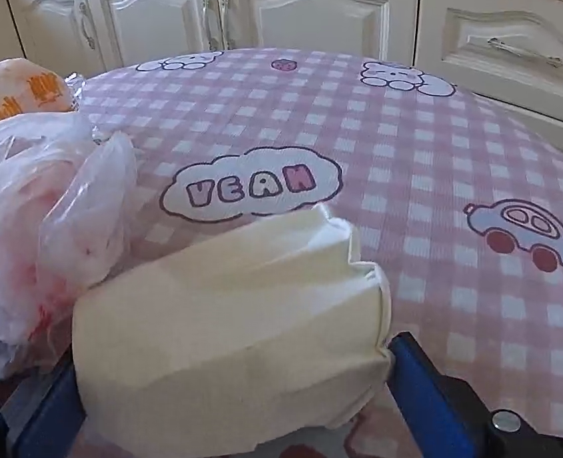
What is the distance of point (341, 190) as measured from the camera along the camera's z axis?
0.214m

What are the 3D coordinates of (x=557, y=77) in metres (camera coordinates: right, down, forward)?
(0.487, -0.259, 0.564)

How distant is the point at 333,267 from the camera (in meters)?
0.120

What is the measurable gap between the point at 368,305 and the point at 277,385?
3.3 centimetres

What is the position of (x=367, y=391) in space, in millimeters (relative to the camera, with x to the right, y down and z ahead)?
(26, 47, 112)

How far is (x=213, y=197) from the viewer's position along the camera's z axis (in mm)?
215

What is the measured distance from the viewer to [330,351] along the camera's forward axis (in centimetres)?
10.7

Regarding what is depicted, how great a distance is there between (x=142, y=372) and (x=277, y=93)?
0.793 ft

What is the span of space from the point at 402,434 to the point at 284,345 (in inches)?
2.41

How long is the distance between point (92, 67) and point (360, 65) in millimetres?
981

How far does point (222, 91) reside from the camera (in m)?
0.302

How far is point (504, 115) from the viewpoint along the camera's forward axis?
0.267 metres

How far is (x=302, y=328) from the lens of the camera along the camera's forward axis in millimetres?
107

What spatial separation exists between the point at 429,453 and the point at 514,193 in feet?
0.571

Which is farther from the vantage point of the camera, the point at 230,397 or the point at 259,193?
the point at 259,193

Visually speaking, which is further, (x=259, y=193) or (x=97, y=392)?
(x=259, y=193)

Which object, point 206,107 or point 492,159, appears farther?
point 206,107

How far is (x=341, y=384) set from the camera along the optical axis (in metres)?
0.106

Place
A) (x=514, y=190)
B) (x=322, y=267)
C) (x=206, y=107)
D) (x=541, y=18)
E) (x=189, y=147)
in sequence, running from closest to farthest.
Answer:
(x=322, y=267) < (x=514, y=190) < (x=189, y=147) < (x=206, y=107) < (x=541, y=18)

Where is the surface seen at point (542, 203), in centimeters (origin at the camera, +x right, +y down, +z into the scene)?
(15.0, -1.4, 20.1)

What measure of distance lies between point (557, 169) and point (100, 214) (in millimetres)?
260

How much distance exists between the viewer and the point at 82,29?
3.075ft

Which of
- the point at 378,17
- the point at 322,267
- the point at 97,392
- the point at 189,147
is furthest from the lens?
the point at 378,17
